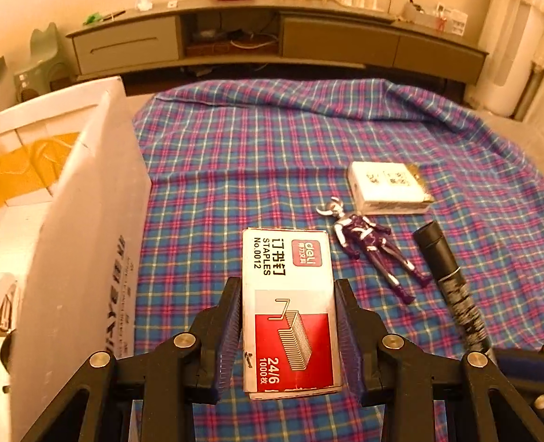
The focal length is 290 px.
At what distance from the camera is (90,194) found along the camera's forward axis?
0.137m

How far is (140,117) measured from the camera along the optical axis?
346 millimetres

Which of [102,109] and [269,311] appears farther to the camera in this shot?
[102,109]

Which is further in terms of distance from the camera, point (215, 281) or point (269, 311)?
point (215, 281)

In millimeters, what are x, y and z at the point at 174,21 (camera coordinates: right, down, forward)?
(-461, -911, 1050)

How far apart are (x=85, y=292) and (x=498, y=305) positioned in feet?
1.013

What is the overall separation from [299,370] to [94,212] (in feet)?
0.434

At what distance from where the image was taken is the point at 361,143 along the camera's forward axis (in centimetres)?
32.8

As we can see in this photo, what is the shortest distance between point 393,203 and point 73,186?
241mm

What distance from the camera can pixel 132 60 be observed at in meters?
1.184

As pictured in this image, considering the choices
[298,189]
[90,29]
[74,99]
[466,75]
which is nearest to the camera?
[74,99]

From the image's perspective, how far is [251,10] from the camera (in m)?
1.061

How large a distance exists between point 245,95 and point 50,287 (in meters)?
0.339

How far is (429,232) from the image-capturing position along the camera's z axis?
106 millimetres

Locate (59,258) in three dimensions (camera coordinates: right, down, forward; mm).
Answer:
(-93, 17, 101)

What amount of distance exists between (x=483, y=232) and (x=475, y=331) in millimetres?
192

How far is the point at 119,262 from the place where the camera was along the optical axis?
172 mm

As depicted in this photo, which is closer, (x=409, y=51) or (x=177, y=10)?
(x=177, y=10)

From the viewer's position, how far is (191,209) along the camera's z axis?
0.850 feet

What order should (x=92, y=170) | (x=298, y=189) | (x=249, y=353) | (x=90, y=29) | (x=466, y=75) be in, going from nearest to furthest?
(x=249, y=353), (x=92, y=170), (x=298, y=189), (x=90, y=29), (x=466, y=75)

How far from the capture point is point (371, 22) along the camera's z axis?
108.0cm

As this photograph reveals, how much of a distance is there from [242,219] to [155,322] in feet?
0.375

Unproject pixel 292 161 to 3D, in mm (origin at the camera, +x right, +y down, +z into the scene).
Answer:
(22, -63, 302)
